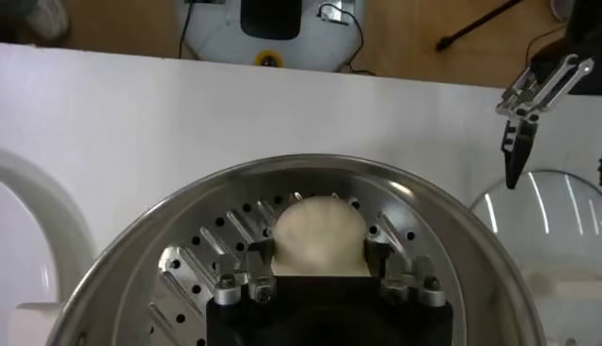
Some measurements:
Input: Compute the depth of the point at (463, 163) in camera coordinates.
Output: around 16.9 in
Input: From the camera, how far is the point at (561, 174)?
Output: around 17.6 in
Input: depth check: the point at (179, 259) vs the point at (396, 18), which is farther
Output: the point at (396, 18)
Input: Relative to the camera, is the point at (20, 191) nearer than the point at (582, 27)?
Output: no
